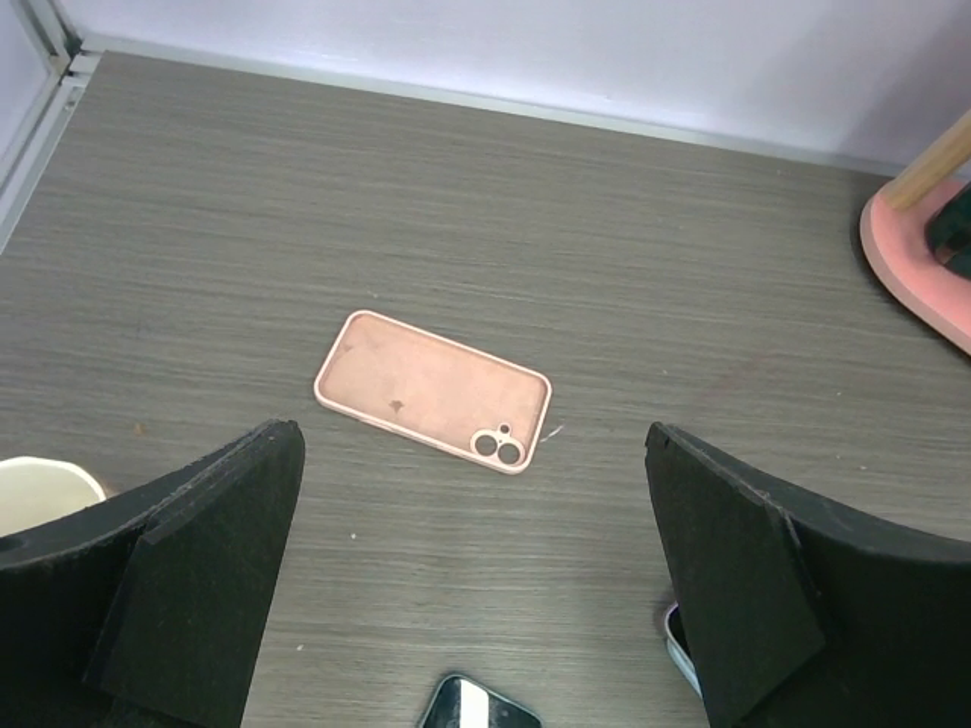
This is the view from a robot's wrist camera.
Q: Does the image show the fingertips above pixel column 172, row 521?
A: yes
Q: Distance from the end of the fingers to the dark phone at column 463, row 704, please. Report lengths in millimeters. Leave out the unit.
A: 272
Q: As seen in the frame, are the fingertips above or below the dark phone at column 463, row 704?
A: above
